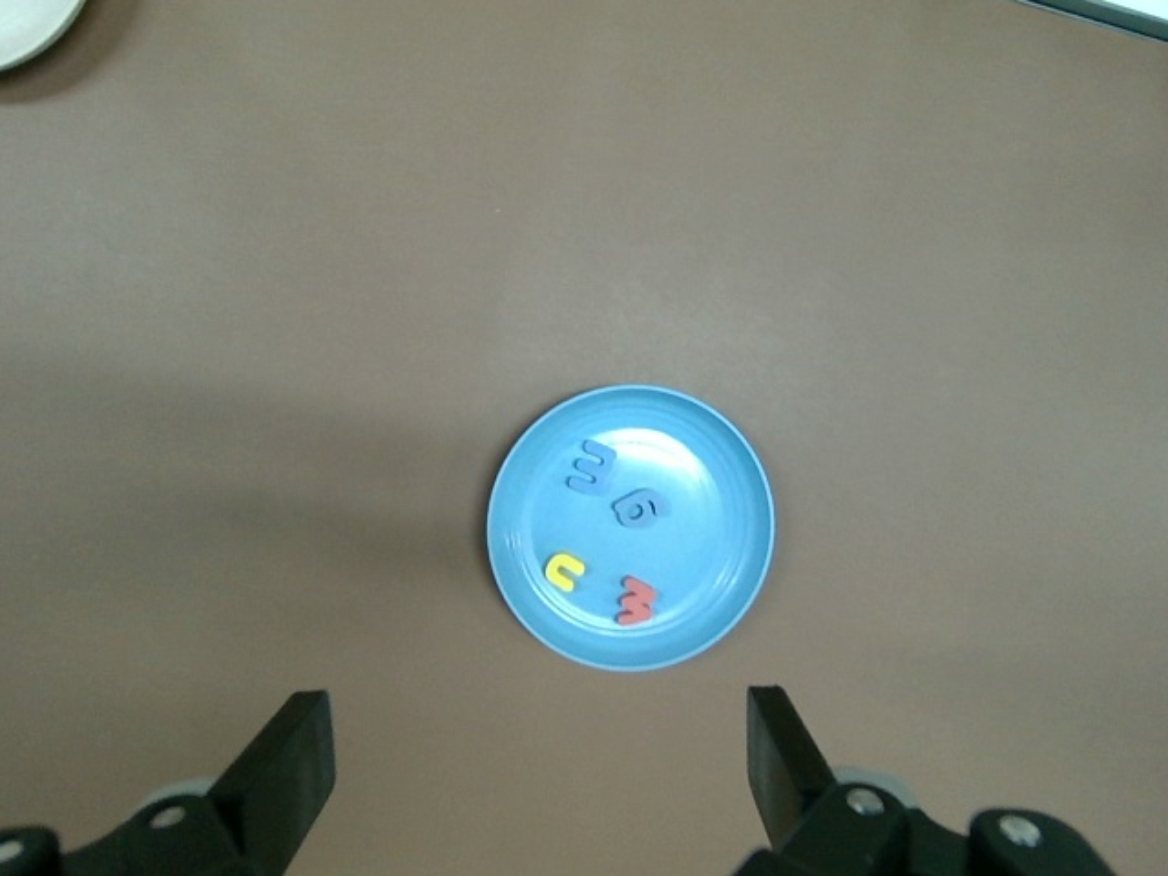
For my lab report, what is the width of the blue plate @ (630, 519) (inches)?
About 7.7 in
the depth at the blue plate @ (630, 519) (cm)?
About 49.7 cm
